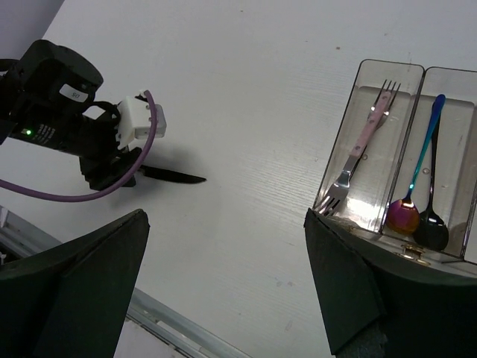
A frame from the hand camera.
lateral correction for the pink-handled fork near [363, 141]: Right 0.169 metres.
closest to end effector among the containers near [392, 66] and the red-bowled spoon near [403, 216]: The red-bowled spoon.
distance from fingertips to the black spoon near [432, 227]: 0.313 metres.
